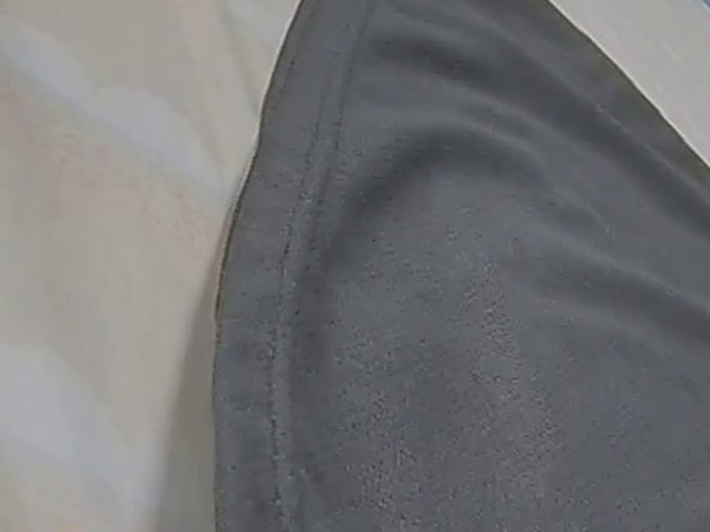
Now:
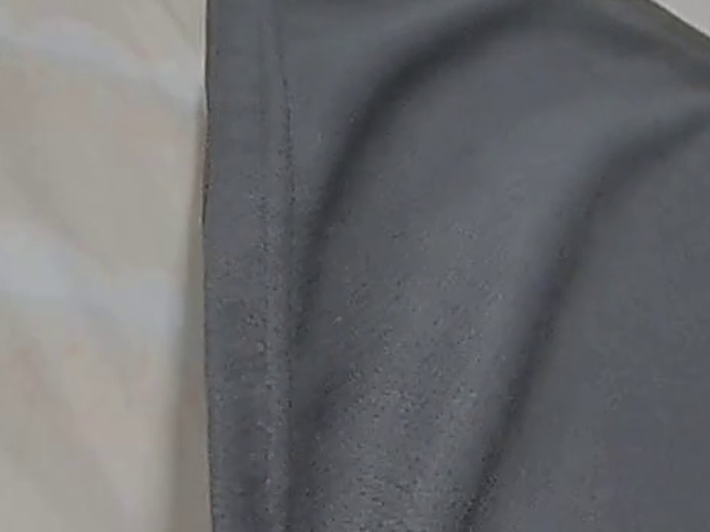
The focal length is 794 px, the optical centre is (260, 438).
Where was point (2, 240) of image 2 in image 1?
[10, 368]
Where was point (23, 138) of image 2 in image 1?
[63, 237]
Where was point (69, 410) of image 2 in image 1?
out of view
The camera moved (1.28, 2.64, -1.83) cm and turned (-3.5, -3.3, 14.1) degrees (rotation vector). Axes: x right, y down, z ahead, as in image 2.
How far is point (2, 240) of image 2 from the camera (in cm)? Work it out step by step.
In image 1: (10, 368)
Lens distortion: too large to triangulate
Depth by eye ≈ 13.5 cm
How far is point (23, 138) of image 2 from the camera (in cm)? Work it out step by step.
In image 1: (63, 237)
Lens distortion: too large to triangulate
Depth by eye ≈ 15.2 cm
